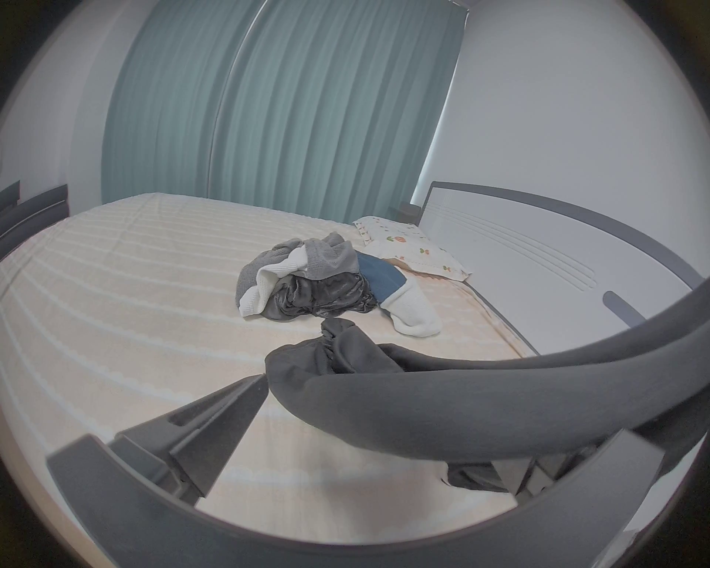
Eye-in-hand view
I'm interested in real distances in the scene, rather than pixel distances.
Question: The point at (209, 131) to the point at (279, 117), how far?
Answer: around 23.3 in

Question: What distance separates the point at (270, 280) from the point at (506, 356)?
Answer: around 23.7 in

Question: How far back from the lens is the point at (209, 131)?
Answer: around 40.7 in

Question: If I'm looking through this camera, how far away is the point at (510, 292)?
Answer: around 21.5 in

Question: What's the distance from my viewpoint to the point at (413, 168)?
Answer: around 55.6 in

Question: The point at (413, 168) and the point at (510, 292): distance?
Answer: around 51.7 in

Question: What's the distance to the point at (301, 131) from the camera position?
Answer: around 46.4 in

